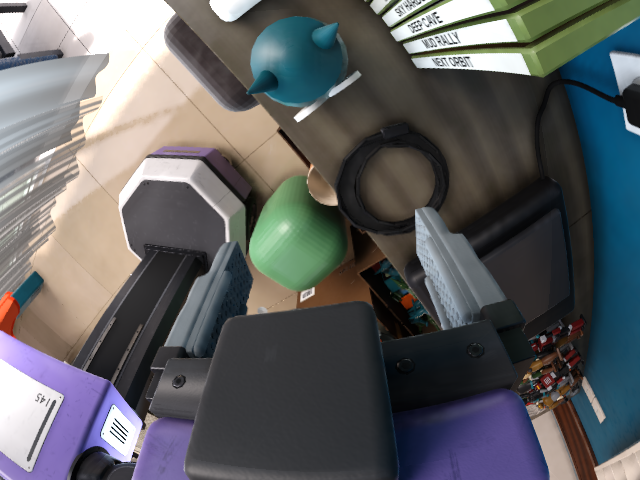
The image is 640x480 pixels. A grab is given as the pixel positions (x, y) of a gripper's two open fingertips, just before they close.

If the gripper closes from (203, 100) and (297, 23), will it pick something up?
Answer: No

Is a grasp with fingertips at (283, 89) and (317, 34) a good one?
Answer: No

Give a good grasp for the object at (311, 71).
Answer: [[274, 115], [327, 9]]

